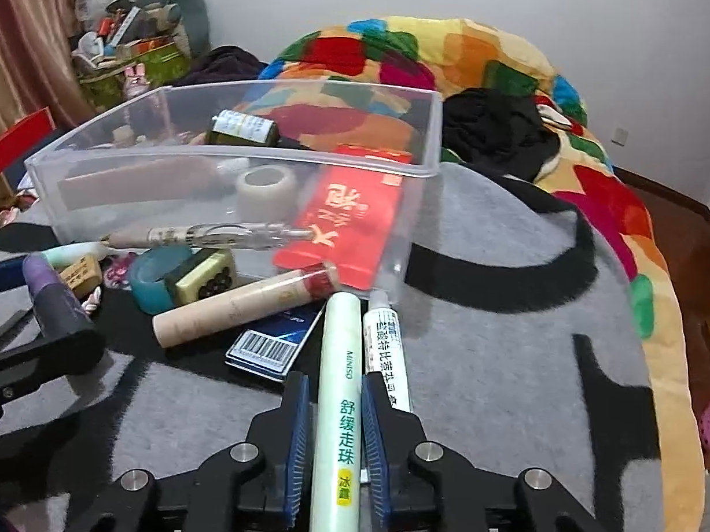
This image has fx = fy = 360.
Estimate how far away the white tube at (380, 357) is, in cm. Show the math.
Real size ≈ 1.5 cm
Opposite edges: (365, 360), (404, 354)
Apparent size = sqrt((404 - 365)^2 + (360 - 354)^2) = 39 px
Distance = focal length * real size / apparent size = 360 * 1.5 / 39 = 13.8 cm
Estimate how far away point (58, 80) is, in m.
1.168
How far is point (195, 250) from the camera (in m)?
0.170
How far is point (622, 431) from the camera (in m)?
0.113
